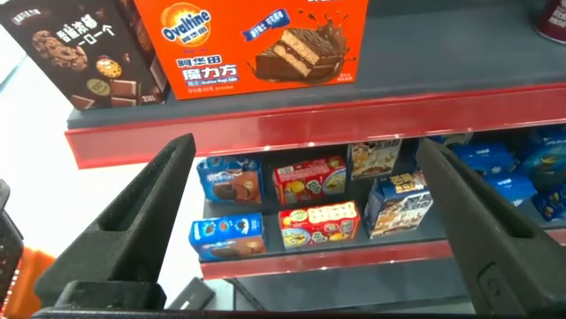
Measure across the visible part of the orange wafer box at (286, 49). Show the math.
Physical span ≈ 16.6 cm
Opposite edges: (156, 49), (360, 49)
Span in pixels = 360 - 156 = 204 px
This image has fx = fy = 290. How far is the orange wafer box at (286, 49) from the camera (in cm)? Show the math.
Distance from the camera = focal length · physical span / span in pixels = 290 · 16.6 / 204 = 23.6 cm
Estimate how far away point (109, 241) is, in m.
0.076
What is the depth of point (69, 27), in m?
0.211
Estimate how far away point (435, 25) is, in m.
0.343
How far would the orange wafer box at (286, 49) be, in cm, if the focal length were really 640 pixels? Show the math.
Distance from the camera = focal length · physical span / span in pixels = 640 · 16.6 / 204 = 52.1 cm
